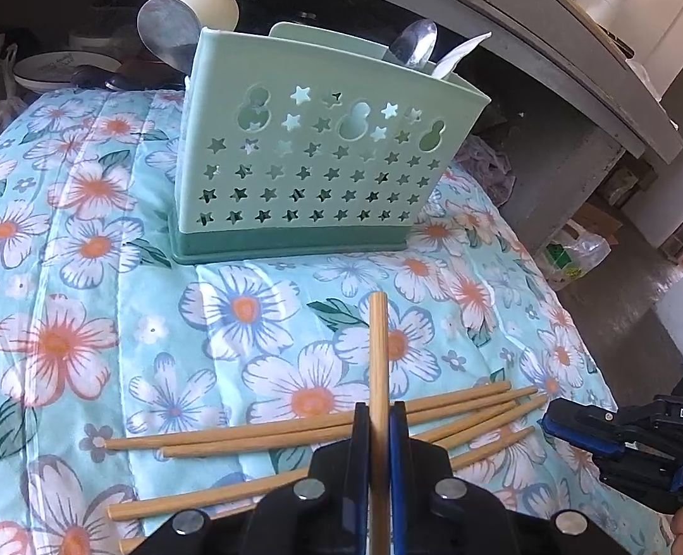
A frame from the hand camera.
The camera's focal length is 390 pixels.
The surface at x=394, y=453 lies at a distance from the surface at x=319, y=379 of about 0.11 m.
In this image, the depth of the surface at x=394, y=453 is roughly 0.09 m.
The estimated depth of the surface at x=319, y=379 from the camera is 0.20 m.
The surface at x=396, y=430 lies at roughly 0.10 m from the camera.
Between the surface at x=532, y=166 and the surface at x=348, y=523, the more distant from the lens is the surface at x=532, y=166.
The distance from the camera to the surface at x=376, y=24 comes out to 0.58 m.
